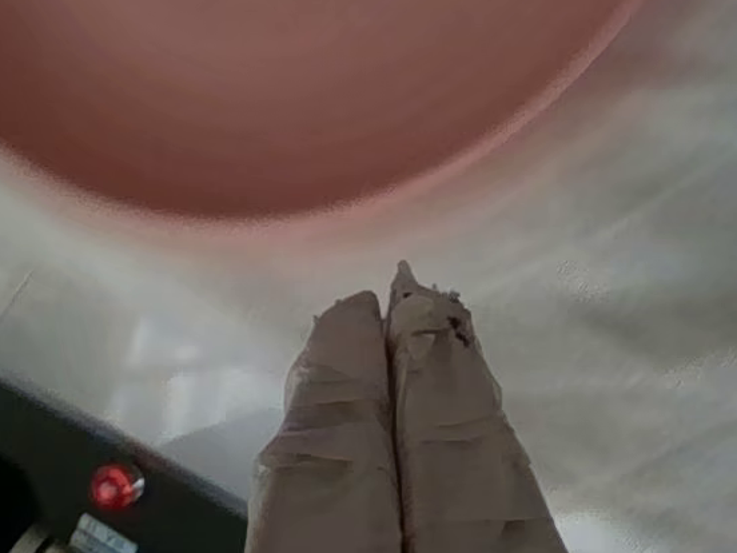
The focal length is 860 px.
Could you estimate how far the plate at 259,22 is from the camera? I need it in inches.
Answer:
Its depth is about 8.5in.
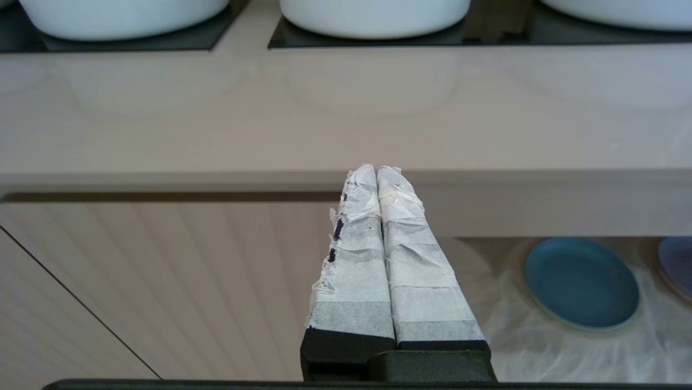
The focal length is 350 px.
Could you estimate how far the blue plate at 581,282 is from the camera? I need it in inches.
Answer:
Its depth is about 25.0in.
